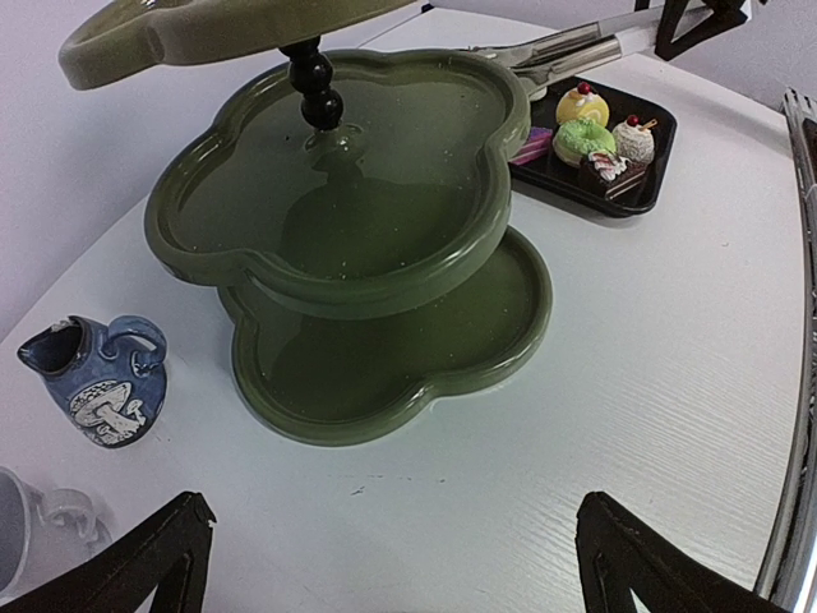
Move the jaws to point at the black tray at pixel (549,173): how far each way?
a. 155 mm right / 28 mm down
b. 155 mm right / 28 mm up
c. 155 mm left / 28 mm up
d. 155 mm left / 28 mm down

b. 155 mm right / 28 mm up

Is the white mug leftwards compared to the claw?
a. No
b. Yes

b. Yes

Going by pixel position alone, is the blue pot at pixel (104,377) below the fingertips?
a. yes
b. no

b. no

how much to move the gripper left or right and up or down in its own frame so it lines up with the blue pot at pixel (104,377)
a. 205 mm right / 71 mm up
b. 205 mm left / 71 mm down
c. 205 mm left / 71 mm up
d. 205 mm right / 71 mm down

b. 205 mm left / 71 mm down

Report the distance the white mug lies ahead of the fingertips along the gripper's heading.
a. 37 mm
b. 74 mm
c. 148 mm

a. 37 mm

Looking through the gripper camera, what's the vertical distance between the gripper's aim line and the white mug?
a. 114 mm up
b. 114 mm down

b. 114 mm down

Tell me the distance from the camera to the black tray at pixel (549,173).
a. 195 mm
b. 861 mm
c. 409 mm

c. 409 mm

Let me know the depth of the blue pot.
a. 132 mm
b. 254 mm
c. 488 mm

b. 254 mm

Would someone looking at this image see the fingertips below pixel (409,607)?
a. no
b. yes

a. no

